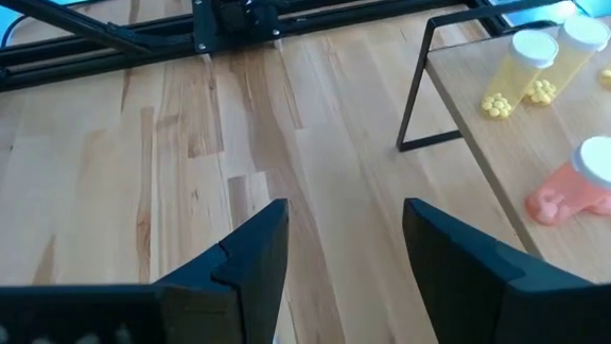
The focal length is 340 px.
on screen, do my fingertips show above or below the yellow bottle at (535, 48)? In the photo, the fingertips are below the yellow bottle at (535, 48).
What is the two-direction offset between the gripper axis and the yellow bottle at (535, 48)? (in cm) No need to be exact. The move is 12cm to the right and 4cm up.
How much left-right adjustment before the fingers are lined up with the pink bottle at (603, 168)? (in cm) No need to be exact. 12cm to the right, more or less.
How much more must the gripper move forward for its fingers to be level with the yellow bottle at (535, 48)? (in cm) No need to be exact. The yellow bottle at (535, 48) is 12cm ahead.
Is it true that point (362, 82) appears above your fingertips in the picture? Yes.
